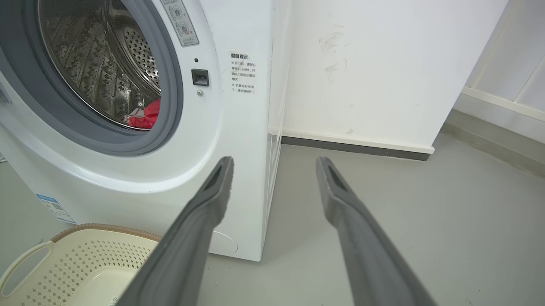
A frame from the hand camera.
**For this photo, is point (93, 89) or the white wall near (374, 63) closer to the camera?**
point (93, 89)

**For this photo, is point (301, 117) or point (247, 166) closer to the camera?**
point (247, 166)

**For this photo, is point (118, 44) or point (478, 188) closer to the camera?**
point (118, 44)

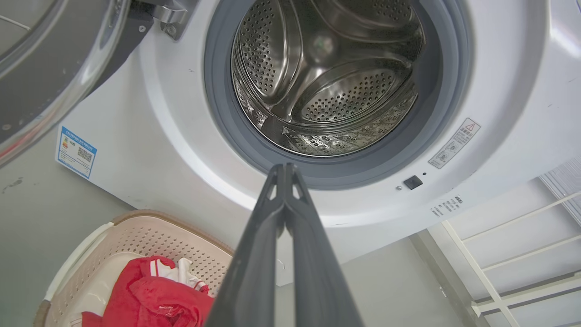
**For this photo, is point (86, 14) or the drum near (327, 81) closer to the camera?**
point (86, 14)

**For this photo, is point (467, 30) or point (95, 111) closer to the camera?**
point (467, 30)

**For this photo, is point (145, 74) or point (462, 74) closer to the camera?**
point (462, 74)

